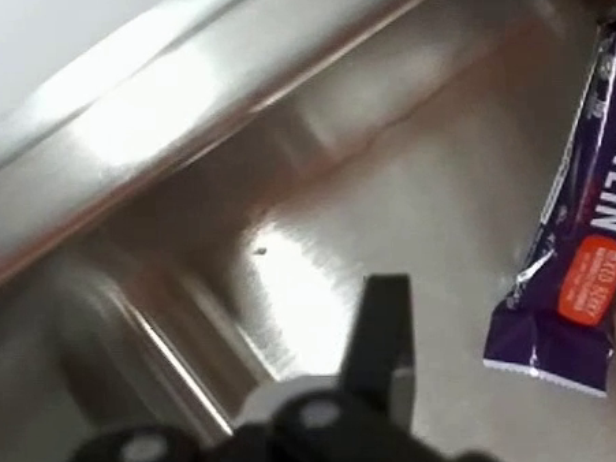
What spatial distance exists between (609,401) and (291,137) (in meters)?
0.159

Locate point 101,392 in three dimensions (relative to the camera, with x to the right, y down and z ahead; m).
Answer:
(-0.068, 0.055, 0.360)

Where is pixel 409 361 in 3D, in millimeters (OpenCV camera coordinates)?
(15, 19, 143)

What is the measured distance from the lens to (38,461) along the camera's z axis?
1.073 ft

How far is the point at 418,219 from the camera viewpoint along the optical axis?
0.376m

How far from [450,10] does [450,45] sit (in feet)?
0.041

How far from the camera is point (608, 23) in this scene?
0.341 m

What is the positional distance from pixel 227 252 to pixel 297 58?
14.1cm

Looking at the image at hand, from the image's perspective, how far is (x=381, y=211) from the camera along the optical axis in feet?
1.236

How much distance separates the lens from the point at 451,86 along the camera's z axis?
1.181 feet

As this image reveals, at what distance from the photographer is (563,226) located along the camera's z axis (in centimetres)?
35.4

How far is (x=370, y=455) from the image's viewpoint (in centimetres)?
10.9

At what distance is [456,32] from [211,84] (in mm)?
126

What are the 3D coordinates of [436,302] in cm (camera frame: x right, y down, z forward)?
(4.9, 2.8, 38.2)

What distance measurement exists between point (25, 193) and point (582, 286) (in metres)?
0.190

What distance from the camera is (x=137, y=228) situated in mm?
371

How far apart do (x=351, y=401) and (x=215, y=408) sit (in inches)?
10.45

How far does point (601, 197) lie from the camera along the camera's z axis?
345 millimetres
